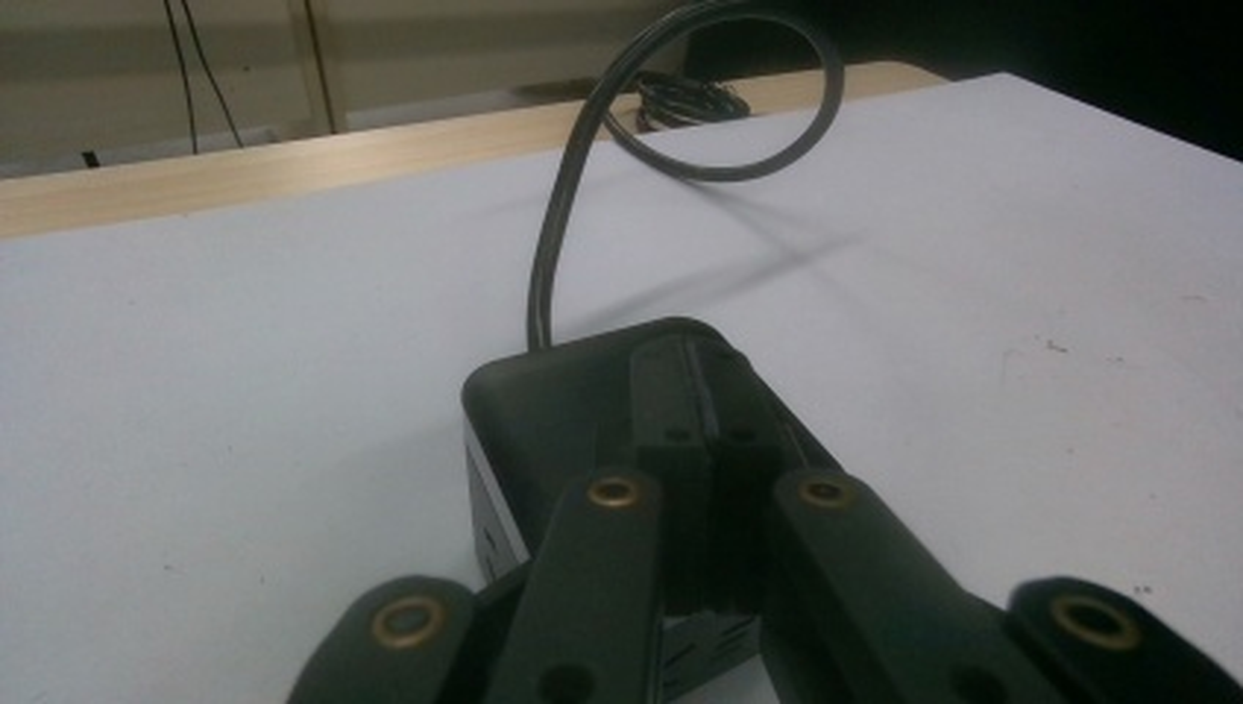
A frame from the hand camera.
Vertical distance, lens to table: 0.149 m
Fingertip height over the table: 0.068 m
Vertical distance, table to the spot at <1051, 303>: 0.000 m
